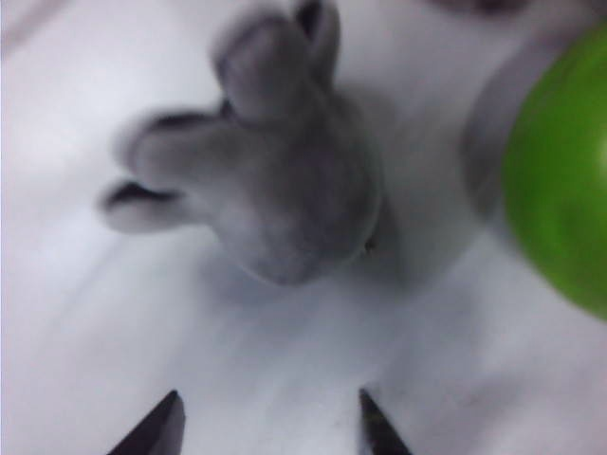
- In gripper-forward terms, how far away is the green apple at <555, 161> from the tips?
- 22 mm
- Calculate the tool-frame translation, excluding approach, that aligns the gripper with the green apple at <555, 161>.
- right 59 mm, up 47 mm
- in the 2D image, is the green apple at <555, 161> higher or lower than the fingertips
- higher
